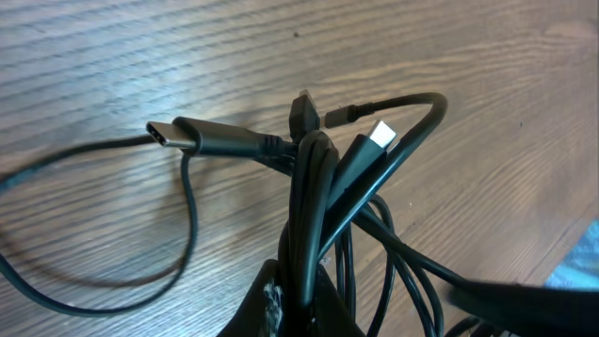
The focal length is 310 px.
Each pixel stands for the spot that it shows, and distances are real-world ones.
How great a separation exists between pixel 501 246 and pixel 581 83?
1.246 ft

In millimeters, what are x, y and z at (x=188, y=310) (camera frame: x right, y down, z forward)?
(-72, 93, 200)

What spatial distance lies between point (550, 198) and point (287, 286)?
627mm

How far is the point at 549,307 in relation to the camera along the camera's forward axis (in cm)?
9.2

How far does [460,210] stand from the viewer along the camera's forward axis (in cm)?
36.8

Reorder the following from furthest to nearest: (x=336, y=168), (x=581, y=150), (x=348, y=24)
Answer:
(x=581, y=150)
(x=348, y=24)
(x=336, y=168)

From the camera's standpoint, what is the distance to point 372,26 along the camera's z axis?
26.9 centimetres

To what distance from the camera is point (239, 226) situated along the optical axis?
0.704 ft

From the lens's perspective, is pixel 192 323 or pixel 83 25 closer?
pixel 83 25

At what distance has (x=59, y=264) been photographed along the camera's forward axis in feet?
0.527

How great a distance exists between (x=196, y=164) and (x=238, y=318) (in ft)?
0.487

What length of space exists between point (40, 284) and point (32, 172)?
58 mm

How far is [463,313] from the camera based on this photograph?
389 millimetres

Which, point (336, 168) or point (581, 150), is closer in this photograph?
point (336, 168)

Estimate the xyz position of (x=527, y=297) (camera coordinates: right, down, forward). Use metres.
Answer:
(0.072, 0.041, 0.094)

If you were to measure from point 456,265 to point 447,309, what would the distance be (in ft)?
0.175

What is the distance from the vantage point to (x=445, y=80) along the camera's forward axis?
0.333m

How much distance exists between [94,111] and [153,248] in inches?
3.36

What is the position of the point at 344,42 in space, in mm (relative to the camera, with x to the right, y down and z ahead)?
(37, -104, 254)

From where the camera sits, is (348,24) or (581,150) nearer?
(348,24)

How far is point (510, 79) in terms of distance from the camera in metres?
0.415

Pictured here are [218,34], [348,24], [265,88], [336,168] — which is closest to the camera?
[336,168]

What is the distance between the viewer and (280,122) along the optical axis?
226 millimetres
